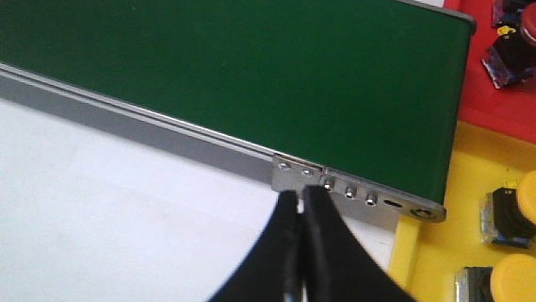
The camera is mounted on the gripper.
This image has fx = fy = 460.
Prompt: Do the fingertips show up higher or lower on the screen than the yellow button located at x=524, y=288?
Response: higher

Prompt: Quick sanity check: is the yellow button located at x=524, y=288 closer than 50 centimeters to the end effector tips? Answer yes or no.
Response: yes

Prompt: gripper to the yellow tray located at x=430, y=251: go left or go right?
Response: right

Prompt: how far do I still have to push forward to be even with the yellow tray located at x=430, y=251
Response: about 18.3 centimeters

